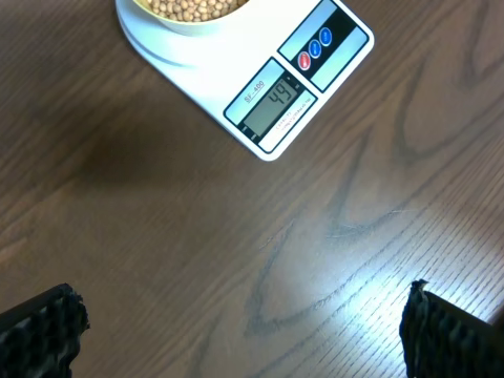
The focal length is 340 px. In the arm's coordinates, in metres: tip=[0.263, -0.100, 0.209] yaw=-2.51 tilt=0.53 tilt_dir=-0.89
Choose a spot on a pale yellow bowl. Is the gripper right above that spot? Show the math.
Pale yellow bowl: pixel (185, 27)
Where the gripper would land: (249, 244)
Gap right in the image ~ -0.048 m
Gap up in the image ~ 0.161 m
Image right, in the arm's axes = (cos(yaw), sin(yaw)) = (cos(-2.51), sin(-2.51)) = (-0.807, -0.590)
Image up, in the arm's axes = (-sin(yaw), cos(yaw)) = (0.590, -0.807)
Move = gap right * image right + gap up * image up = -0.048 * (-0.807, -0.590) + 0.161 * (0.590, -0.807) = (0.134, -0.102) m
New position = tip + move = (0.263, -0.100) + (0.134, -0.102) = (0.397, -0.202) m
Distance to move = sqrt(0.134**2 + (-0.102)**2) = 0.168 m
Lined up (within 0.02 m)? 0.168 >= 0.02, so no
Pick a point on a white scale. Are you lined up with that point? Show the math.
White scale: pixel (261, 71)
Where the gripper would land: (249, 244)
Gap right in the image ~ 0.009 m
Gap up in the image ~ 0.151 m
Image right, in the arm's axes = (cos(yaw), sin(yaw)) = (cos(-2.51), sin(-2.51)) = (-0.807, -0.590)
Image up, in the arm's axes = (-sin(yaw), cos(yaw)) = (0.590, -0.807)
Move = gap right * image right + gap up * image up = 0.009 * (-0.807, -0.590) + 0.151 * (0.590, -0.807) = (0.082, -0.127) m
New position = tip + move = (0.263, -0.100) + (0.082, -0.127) = (0.345, -0.227) m
Distance to move = sqrt(0.082**2 + (-0.127)**2) = 0.151 m
Lined up (within 0.02 m)? 0.151 >= 0.02, so no
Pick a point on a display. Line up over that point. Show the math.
Display: pixel (280, 95)
Where the gripper would land: (249, 244)
Gap right in the image ~ 0.026 m
Gap up in the image ~ 0.132 m
Image right, in the arm's axes = (cos(yaw), sin(yaw)) = (cos(-2.51), sin(-2.51)) = (-0.807, -0.590)
Image up, in the arm's axes = (-sin(yaw), cos(yaw)) = (0.590, -0.807)
Move = gap right * image right + gap up * image up = 0.026 * (-0.807, -0.590) + 0.132 * (0.590, -0.807) = (0.057, -0.122) m
New position = tip + move = (0.263, -0.100) + (0.057, -0.122) = (0.320, -0.222) m
Distance to move = sqrt(0.057**2 + (-0.122)**2) = 0.135 m
Lined up already (within 0.02 m)? 0.135 >= 0.02, so no
